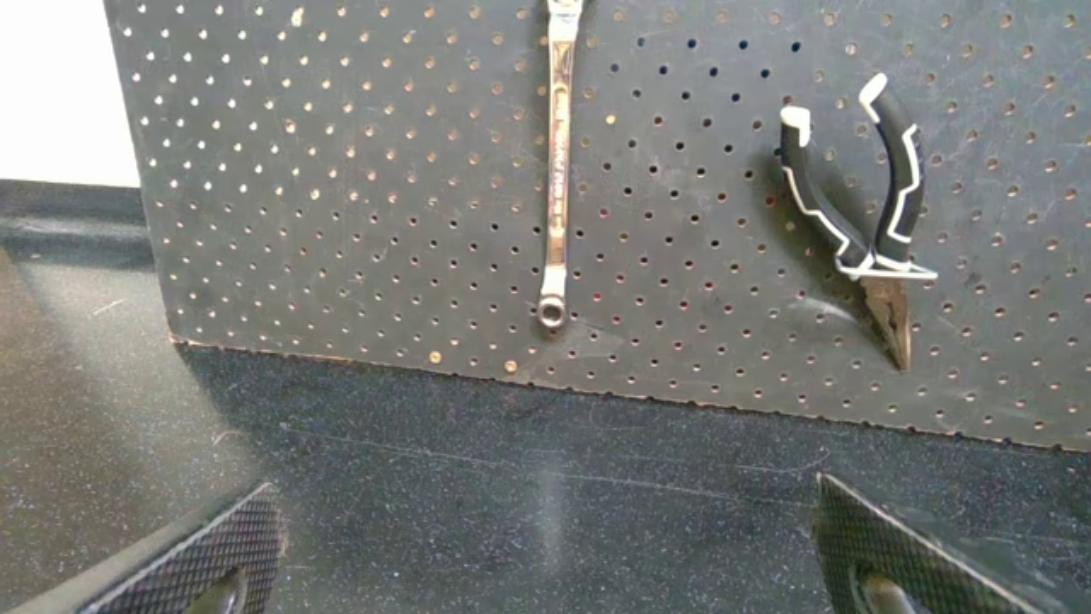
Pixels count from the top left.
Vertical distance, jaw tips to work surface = 6.0 inches
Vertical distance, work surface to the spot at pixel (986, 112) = 7.1 inches
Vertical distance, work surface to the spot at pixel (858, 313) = 2.8 inches
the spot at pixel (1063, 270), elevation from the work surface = 4.1 inches
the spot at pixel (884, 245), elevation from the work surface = 4.6 inches
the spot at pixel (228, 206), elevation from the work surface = 4.1 inches
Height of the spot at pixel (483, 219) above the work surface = 4.3 inches
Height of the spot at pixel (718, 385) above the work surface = 0.6 inches
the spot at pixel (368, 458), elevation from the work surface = 0.0 inches
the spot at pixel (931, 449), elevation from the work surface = 0.0 inches
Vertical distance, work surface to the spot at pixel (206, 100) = 6.7 inches
